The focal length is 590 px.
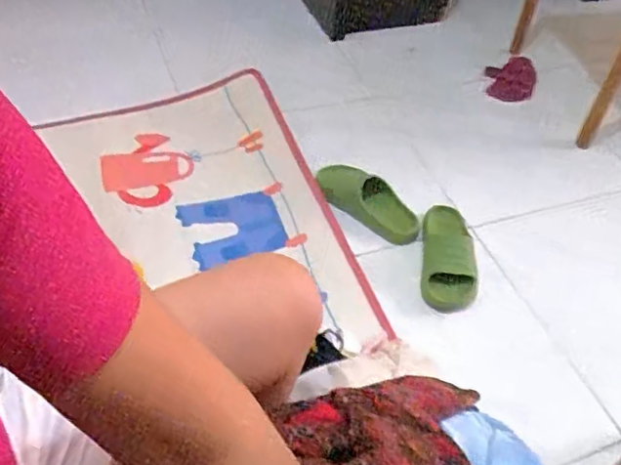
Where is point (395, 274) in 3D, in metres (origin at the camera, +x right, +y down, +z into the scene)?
(0.170, 0.082, 1.166)

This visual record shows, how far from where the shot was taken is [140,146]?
131.2cm

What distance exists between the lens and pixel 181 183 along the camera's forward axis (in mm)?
1273

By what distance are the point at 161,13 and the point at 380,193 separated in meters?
0.773

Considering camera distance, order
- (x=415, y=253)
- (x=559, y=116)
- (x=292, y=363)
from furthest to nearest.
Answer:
(x=559, y=116) > (x=415, y=253) > (x=292, y=363)

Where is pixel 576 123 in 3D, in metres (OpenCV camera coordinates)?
(0.664, -0.272, 1.465)

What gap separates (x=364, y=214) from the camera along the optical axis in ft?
3.951

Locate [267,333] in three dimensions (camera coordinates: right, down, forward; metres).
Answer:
(-0.045, 0.104, 0.605)

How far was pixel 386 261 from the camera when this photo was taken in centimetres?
117.4

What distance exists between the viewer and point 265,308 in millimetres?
609

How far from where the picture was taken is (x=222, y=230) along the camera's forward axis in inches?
46.73

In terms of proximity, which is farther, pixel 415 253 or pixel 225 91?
pixel 225 91

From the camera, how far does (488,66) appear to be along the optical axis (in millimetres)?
1501

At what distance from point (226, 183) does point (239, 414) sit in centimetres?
95.0

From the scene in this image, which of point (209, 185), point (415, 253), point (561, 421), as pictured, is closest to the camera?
point (561, 421)

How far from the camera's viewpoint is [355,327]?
102.9 cm

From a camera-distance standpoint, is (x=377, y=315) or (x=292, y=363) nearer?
(x=292, y=363)

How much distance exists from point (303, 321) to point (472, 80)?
45.81 inches

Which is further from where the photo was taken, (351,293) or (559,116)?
(559,116)

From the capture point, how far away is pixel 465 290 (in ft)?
3.460

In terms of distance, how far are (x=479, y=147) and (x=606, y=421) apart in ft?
2.864

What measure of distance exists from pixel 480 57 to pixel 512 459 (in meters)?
1.083

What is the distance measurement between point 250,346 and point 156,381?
0.268 meters
